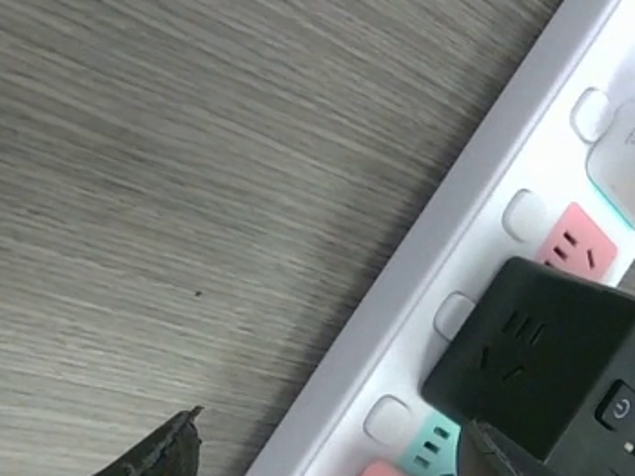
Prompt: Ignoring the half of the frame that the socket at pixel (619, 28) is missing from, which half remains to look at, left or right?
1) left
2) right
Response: 2

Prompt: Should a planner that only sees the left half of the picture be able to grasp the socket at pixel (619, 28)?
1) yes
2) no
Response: 2

